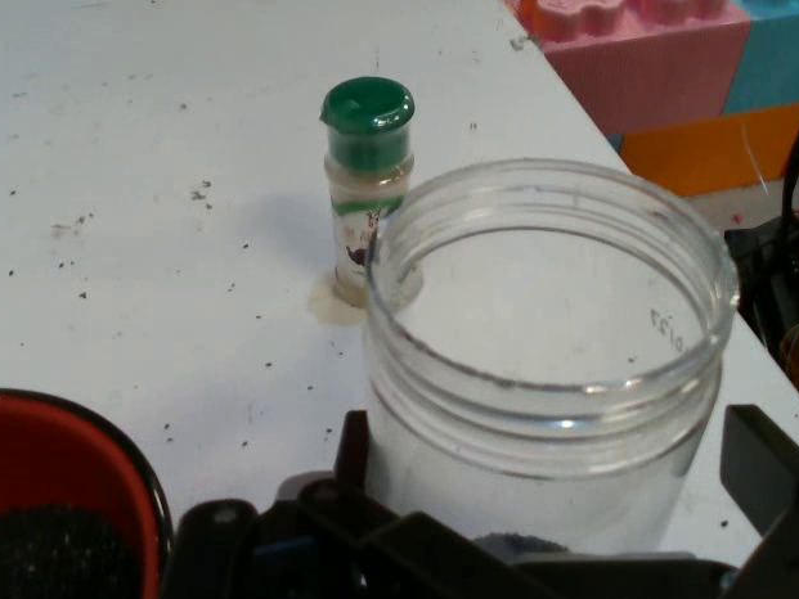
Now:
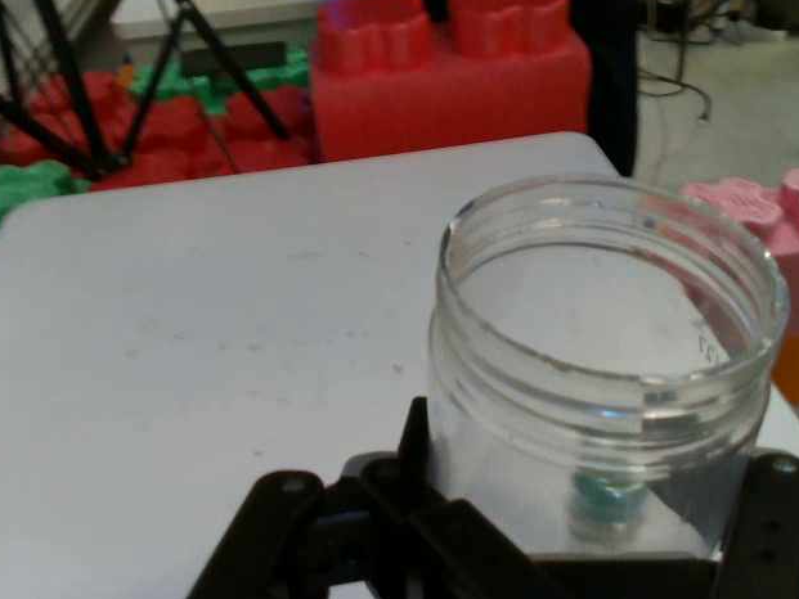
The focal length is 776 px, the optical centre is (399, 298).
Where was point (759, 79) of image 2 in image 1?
out of view
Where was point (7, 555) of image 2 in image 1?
out of view
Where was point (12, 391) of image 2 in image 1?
out of view
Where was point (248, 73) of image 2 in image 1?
out of view
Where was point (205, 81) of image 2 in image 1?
out of view
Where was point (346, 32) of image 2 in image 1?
out of view
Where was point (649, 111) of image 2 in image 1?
out of view
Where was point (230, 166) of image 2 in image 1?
out of view
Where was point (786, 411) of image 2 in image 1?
[585, 121]
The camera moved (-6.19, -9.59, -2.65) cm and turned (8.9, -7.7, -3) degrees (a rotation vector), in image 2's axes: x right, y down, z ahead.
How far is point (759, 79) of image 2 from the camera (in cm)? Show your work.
In image 1: out of view, so can't triangulate
Depth ≈ 207.7 cm
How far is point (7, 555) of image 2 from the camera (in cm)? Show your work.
In image 1: out of view, so can't triangulate
Depth ≈ 45.0 cm
